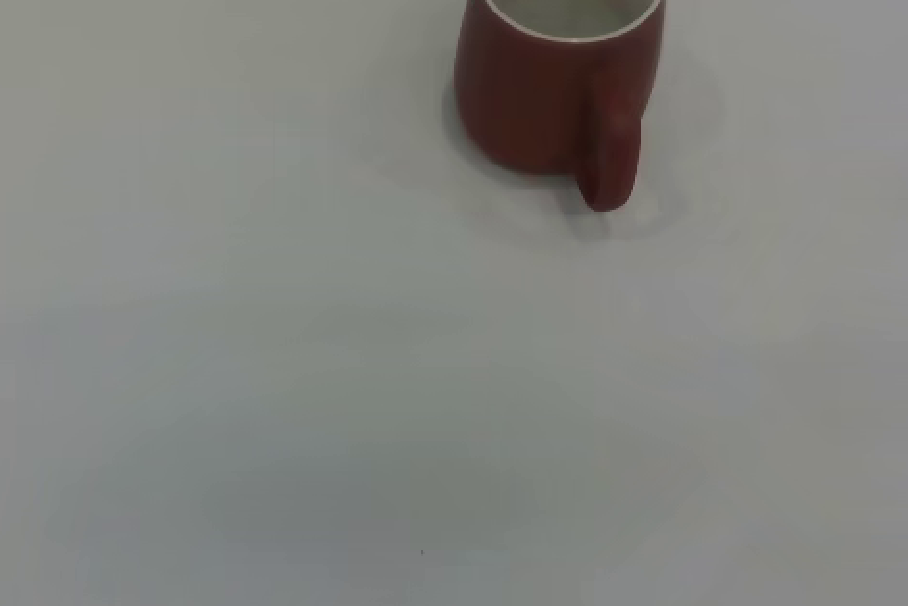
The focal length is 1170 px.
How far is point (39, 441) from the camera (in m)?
0.526
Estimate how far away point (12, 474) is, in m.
0.519
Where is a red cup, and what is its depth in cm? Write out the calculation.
Location: (560, 41)
Endpoints: (456, 54), (649, 92)
Apparent size = sqrt((649 - 456)**2 + (92 - 54)**2) = 197 px
True size ~ 9.2 cm
Depth = focal length * true size / apparent size = 1170 * 9.2 / 197 = 54.6 cm
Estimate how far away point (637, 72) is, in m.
0.519
